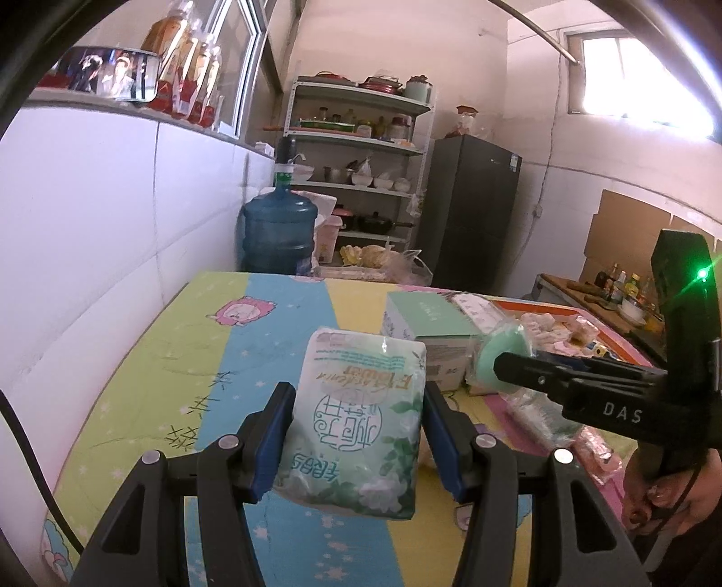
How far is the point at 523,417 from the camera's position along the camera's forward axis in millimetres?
209

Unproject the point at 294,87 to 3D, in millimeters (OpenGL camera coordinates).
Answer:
(-414, 1479, -1307)

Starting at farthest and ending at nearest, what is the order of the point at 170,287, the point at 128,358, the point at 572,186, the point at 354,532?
the point at 572,186 → the point at 170,287 → the point at 128,358 → the point at 354,532

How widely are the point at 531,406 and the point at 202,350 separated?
33.3cm

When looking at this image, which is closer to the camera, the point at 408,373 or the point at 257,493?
the point at 257,493

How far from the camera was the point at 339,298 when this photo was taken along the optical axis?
1.340 feet

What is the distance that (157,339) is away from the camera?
25.7cm

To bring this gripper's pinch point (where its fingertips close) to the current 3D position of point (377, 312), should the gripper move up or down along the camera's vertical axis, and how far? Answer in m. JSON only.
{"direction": "up", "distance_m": 0.039}

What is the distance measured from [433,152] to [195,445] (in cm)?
239.4

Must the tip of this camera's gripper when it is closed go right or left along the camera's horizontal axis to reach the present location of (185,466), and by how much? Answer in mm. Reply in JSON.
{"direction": "left", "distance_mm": 54}

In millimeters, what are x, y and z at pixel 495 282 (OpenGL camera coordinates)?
(1200, 292, -2213)

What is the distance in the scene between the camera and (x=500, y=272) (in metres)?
2.161

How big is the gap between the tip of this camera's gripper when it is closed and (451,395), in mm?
156

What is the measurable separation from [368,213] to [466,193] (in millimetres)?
784

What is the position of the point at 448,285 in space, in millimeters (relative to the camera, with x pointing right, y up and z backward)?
(685, 233, -2032)

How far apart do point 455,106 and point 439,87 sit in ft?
0.733

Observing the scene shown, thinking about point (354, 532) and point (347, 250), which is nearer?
point (354, 532)

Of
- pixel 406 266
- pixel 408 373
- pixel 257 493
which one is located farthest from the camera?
pixel 406 266

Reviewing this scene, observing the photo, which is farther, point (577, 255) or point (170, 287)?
point (577, 255)

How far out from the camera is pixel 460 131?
1.722m

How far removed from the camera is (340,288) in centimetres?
44.4

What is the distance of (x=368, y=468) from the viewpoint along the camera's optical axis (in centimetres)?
8.5

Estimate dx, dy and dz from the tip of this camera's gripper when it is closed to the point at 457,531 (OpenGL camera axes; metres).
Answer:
(0.065, -0.105, -0.001)

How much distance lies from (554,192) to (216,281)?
7.133ft

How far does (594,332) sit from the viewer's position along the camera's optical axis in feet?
1.222

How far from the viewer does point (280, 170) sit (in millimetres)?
809

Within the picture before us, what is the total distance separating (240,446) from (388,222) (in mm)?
2060
